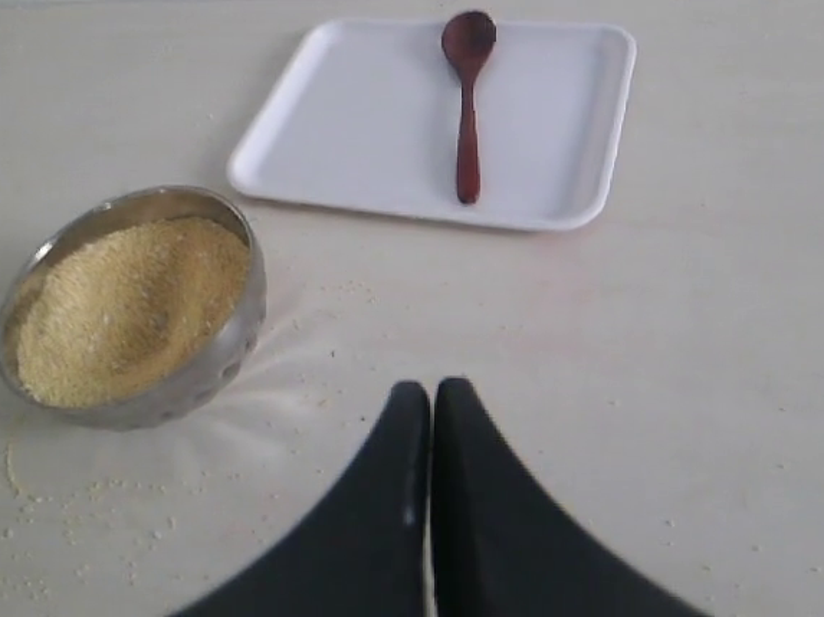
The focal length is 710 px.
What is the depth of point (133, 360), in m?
0.371
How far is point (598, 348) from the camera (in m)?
0.373
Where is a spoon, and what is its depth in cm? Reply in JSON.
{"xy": [469, 35], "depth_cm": 54.1}
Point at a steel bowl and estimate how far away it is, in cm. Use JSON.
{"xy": [200, 378], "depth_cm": 34.2}
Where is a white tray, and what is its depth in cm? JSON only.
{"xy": [354, 131], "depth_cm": 51.1}
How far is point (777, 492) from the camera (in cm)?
31.5
